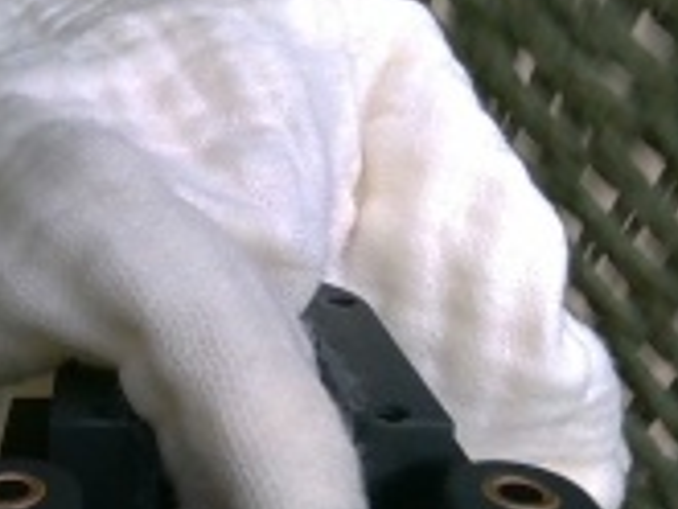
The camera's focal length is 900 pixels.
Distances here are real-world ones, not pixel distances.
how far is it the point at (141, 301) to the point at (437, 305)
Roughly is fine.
5 centimeters

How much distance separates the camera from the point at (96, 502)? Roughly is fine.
8 centimeters

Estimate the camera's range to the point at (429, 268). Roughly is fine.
12 centimeters

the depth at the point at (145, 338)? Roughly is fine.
8 centimeters

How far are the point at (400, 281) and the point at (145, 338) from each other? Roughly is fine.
5 centimeters

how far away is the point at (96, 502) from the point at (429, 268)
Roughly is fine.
6 centimeters

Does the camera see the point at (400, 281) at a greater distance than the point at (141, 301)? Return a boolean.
true

